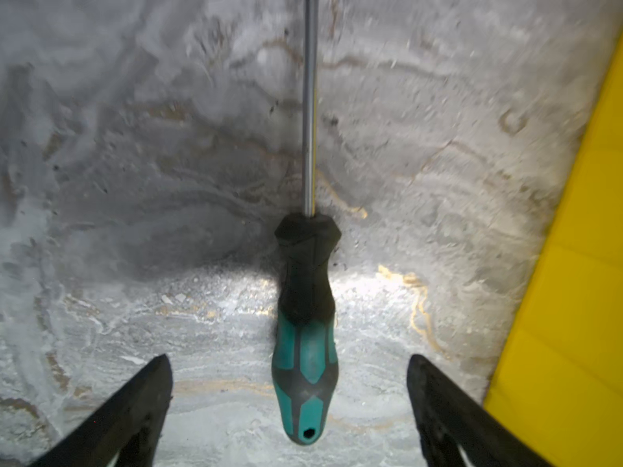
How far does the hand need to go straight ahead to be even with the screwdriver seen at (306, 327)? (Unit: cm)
Roughly 2.2 centimeters
